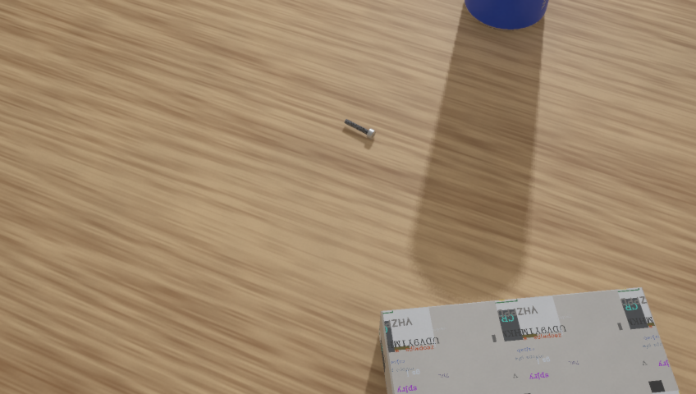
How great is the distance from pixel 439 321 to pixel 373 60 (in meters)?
0.194

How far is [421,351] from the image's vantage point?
36.1cm

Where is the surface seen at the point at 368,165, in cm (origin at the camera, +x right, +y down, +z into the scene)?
(1.2, -1.8, 45.2)

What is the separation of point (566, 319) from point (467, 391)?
0.060 m

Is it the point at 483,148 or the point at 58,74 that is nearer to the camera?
the point at 483,148

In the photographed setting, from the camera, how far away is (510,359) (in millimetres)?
359

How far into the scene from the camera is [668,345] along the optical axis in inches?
15.36

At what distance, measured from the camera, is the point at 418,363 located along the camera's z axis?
1.174ft

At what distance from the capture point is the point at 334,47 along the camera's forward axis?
506 mm

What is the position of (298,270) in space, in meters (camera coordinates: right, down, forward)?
(-0.025, 0.037, 0.413)

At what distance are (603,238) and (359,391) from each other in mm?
154

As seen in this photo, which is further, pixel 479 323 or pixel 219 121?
pixel 219 121

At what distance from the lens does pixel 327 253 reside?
1.374ft

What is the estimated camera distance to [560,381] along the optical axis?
1.160 ft

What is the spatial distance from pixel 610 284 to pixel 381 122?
15.5 cm

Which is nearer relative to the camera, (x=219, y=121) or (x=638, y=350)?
(x=638, y=350)

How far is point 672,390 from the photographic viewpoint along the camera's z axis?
0.352 meters
